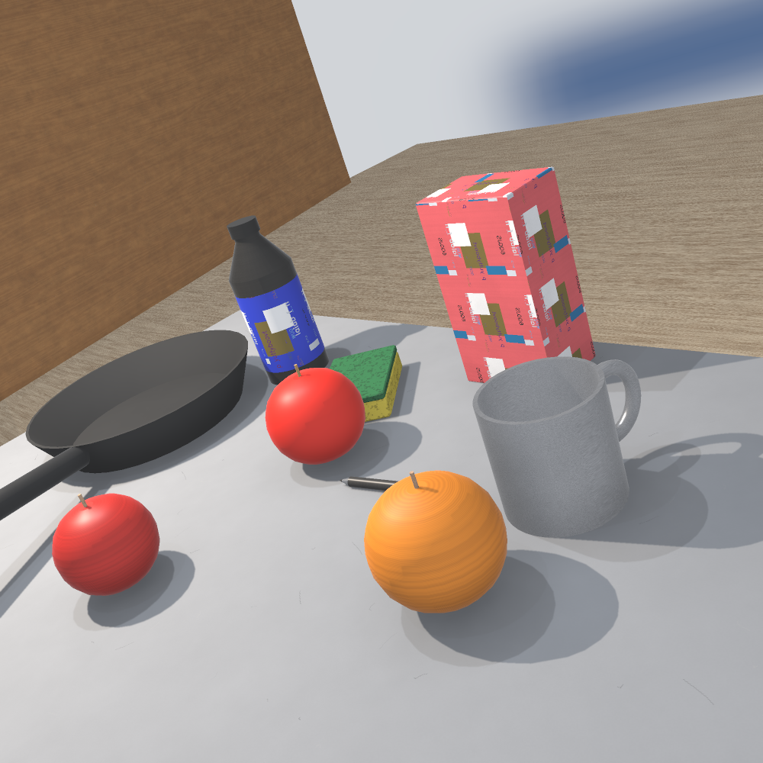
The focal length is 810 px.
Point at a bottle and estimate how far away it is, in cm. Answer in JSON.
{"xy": [273, 304], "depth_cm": 79.9}
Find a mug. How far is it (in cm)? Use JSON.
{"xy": [560, 451], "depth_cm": 46.4}
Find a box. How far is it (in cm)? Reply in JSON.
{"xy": [506, 270], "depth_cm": 61.8}
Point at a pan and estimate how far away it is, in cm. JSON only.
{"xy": [130, 406], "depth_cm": 91.1}
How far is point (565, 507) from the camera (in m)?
0.481
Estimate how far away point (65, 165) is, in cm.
425.0
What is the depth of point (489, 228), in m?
0.609
